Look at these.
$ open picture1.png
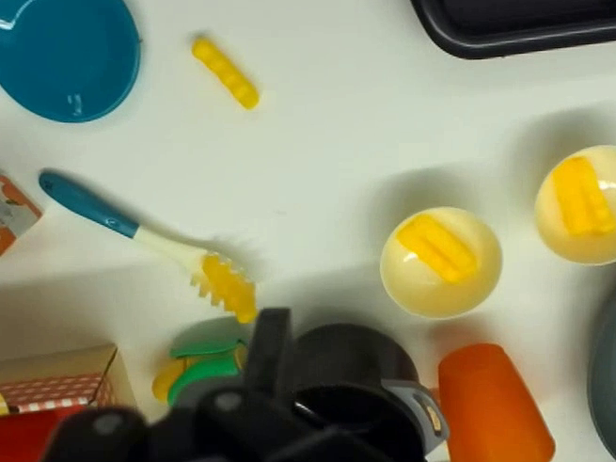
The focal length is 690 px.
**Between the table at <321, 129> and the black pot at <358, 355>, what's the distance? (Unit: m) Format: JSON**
{"estimate_m": 0.154}

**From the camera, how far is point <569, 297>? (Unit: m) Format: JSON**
{"estimate_m": 0.501}

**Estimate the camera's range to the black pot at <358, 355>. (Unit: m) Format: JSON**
{"estimate_m": 0.466}

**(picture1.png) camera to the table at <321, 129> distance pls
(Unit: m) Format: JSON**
{"estimate_m": 0.461}

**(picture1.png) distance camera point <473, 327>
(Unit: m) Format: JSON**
{"estimate_m": 0.516}

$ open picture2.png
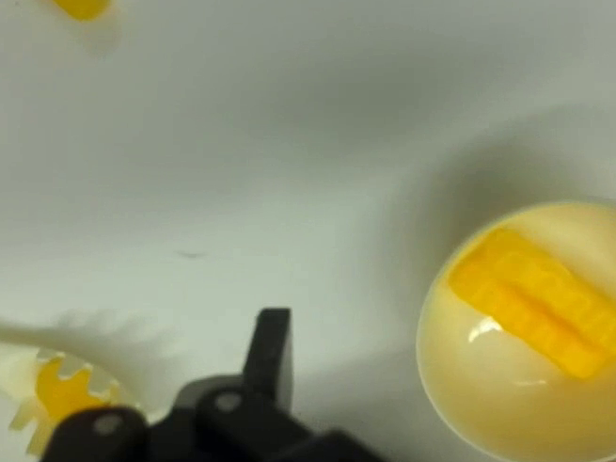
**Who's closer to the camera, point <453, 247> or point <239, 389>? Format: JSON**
{"estimate": "point <239, 389>"}

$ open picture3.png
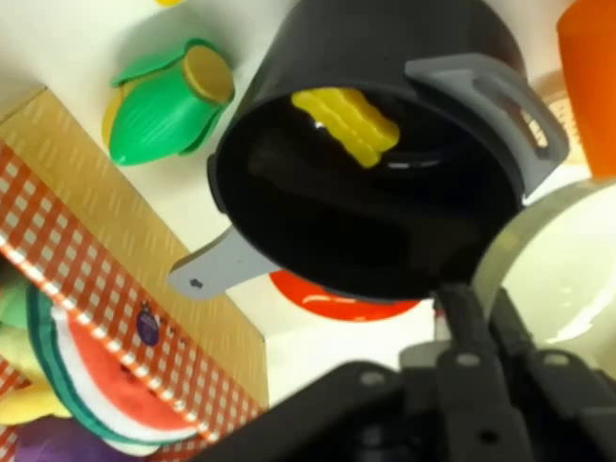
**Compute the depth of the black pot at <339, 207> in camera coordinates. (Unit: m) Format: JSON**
{"estimate_m": 0.324}

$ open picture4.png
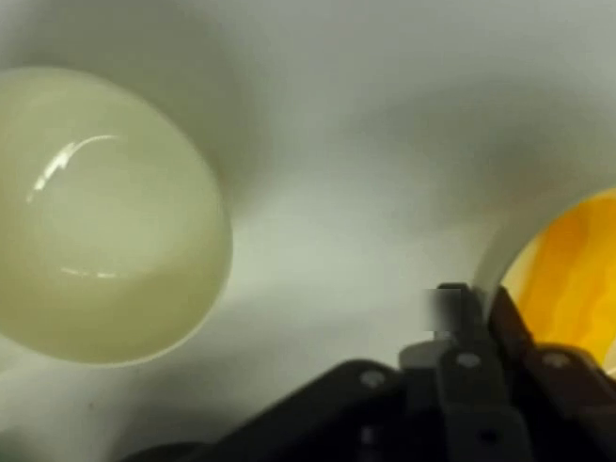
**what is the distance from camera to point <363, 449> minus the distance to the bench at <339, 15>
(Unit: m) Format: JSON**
{"estimate_m": -0.067}

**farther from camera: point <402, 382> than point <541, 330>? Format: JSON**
{"estimate": false}

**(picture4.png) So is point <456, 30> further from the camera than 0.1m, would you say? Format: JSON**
{"estimate": true}

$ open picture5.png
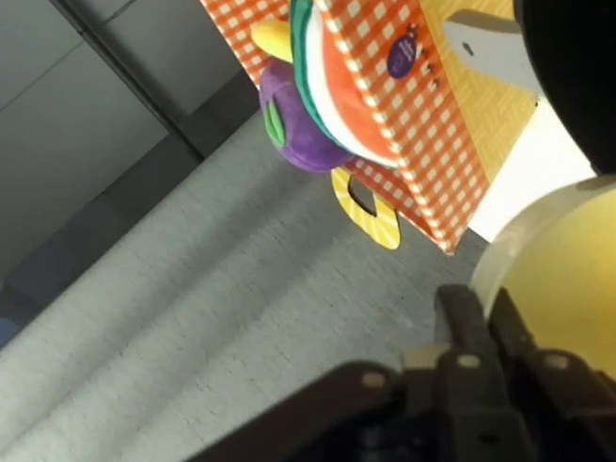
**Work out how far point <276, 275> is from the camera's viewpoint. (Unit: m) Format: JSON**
{"estimate_m": 1.465}

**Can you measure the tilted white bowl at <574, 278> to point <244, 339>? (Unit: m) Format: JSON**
{"estimate_m": 1.270}

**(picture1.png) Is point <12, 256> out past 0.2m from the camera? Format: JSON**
{"estimate": true}

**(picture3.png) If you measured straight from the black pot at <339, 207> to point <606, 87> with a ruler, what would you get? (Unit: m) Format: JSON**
{"estimate_m": 0.131}

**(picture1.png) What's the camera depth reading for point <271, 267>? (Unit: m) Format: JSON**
{"estimate_m": 0.503}

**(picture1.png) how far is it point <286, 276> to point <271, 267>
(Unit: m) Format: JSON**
{"estimate_m": 0.013}

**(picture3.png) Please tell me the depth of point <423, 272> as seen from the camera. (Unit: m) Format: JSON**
{"estimate_m": 0.294}

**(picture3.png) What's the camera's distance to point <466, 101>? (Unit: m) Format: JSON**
{"estimate_m": 0.219}

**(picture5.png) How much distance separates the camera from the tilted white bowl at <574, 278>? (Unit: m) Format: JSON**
{"estimate_m": 0.177}

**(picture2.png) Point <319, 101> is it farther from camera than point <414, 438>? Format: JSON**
{"estimate": false}

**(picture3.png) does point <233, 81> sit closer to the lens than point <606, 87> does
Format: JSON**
{"estimate": false}

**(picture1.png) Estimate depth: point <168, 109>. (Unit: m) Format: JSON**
{"estimate_m": 0.460}

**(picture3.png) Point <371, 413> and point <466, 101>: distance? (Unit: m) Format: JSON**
{"estimate_m": 0.135}

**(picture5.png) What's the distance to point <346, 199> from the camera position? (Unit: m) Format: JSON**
{"estimate_m": 0.491}

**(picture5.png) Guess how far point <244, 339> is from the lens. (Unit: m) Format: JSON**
{"estimate_m": 1.414}

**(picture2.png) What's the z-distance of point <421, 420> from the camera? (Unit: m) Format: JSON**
{"estimate_m": 0.241}

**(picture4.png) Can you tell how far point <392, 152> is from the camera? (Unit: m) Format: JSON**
{"estimate_m": 0.198}

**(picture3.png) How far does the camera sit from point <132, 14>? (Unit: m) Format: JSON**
{"estimate_m": 0.316}

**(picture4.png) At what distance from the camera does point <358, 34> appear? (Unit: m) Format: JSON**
{"estimate_m": 0.185}

